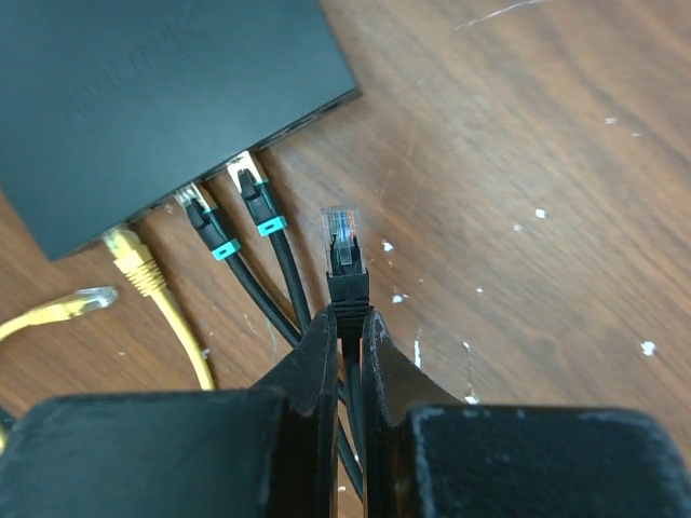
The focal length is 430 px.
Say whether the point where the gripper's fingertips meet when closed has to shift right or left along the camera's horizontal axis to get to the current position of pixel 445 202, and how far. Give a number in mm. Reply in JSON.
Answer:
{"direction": "right", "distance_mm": 41}

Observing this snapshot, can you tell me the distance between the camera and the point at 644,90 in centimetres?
16.5

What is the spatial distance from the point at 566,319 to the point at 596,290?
0.060 ft

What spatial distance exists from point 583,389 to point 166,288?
21.1cm

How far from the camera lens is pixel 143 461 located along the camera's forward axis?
0.031 meters

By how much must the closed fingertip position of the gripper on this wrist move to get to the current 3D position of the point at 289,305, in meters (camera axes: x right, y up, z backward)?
(-0.030, -0.002, -0.059)

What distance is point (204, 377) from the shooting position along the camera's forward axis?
0.720 feet

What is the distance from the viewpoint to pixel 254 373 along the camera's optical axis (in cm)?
22.3

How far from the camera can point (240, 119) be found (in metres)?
0.163

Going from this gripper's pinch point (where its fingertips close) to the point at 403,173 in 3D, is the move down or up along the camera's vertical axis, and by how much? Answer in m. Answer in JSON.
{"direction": "up", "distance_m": 0.058}

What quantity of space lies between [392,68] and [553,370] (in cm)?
15.6

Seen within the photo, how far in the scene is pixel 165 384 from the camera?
0.232 metres

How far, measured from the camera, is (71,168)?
178 millimetres

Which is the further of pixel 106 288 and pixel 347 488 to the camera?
pixel 347 488

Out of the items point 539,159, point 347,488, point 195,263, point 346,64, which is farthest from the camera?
point 347,488

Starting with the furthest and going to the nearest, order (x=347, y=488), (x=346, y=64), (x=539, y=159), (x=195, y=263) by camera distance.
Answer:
(x=347, y=488) → (x=195, y=263) → (x=539, y=159) → (x=346, y=64)

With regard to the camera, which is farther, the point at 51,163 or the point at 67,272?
the point at 67,272

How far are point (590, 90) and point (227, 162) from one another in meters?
0.148

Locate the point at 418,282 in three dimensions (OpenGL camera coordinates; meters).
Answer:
(0.030, -0.008, -0.198)

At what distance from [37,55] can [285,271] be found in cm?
13.0

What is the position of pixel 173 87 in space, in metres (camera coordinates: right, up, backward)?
(-0.070, 0.069, -0.163)

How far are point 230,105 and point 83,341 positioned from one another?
0.528ft

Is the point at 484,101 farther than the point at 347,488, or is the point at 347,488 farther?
the point at 347,488

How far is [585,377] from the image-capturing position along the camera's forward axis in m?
0.200

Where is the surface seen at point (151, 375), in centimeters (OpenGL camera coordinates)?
(-11.1, -6.0, -23.2)

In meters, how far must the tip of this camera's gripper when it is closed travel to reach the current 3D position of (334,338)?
0.036

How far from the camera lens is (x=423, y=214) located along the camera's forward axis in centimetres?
18.9
